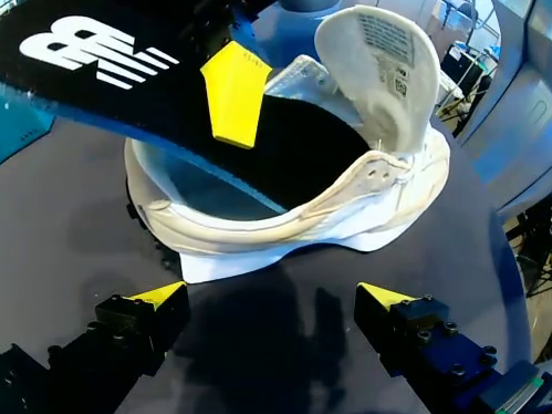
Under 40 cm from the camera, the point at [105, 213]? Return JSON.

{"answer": true}

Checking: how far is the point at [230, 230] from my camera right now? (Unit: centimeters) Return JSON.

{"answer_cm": 10.9}

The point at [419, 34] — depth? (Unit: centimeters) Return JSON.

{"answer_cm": 6.0}

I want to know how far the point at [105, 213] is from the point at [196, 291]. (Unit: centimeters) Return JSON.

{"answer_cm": 12.6}

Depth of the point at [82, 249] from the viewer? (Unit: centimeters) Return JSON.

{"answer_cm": 17.0}

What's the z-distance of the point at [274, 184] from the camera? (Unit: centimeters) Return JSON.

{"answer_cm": 10.1}

